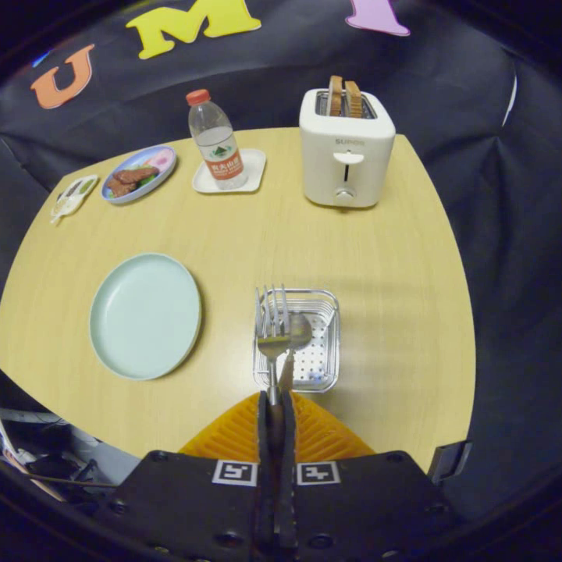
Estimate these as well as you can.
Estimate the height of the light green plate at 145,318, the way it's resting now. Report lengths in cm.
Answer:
1.5 centimetres
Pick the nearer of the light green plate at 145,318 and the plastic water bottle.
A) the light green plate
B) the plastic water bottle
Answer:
B
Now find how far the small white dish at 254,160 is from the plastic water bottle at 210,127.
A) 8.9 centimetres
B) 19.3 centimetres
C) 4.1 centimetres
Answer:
B
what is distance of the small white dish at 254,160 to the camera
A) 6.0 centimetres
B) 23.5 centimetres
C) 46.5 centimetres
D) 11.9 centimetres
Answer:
C
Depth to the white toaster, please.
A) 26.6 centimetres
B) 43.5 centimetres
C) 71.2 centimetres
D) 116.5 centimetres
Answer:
A
